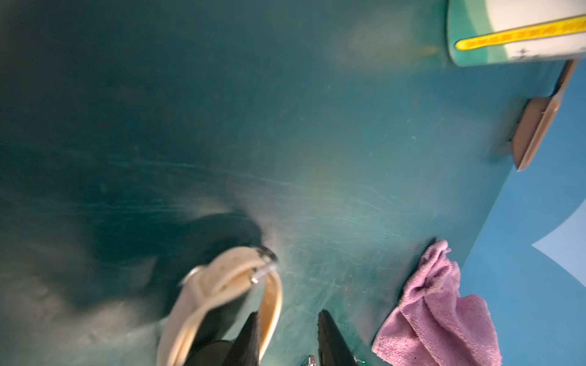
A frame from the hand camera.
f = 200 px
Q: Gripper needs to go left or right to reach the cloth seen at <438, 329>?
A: right
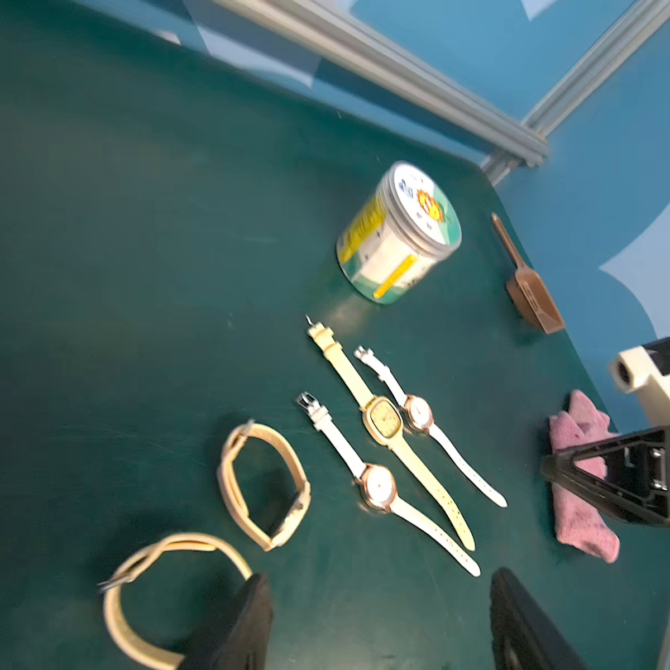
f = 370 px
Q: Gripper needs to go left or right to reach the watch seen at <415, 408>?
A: right
